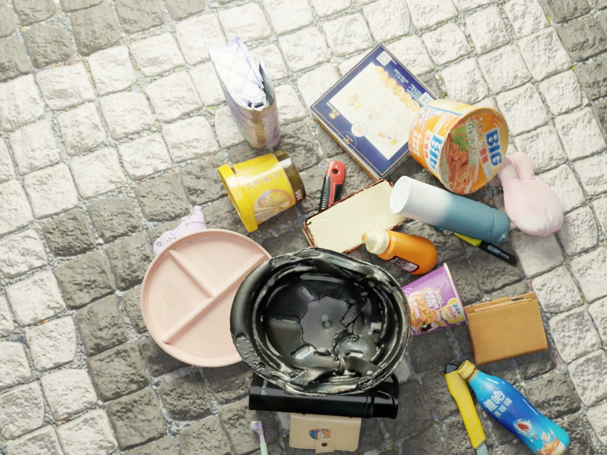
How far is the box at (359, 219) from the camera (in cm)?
106.0
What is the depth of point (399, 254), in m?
1.01
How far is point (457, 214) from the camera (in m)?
1.02
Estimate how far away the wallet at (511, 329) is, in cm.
109.3
